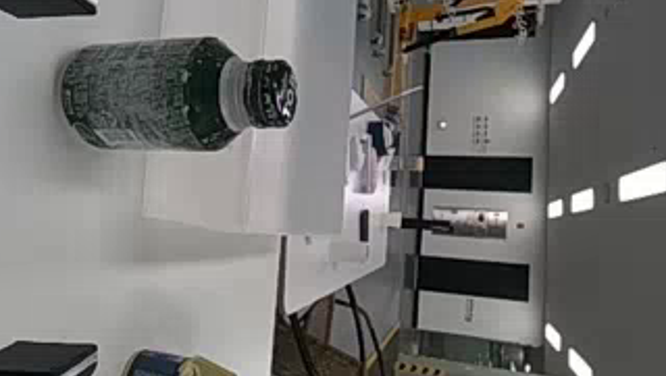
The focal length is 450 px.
| further back: the dark bottle at (140, 94) or the bin at (211, 183) | the bin |
| camera range to point (656, 65) | 4273 millimetres |
| closer one (point (656, 239), point (40, 63)) | point (40, 63) |
| estimated depth of point (292, 1) | 587 millimetres |
| viewer distance to point (664, 229) | 3935 millimetres |
| which farther point (377, 46) or point (190, 198) | point (377, 46) |
| 3D dist the dark bottle at (140, 94) to the bin at (211, 183) | 93 millimetres |
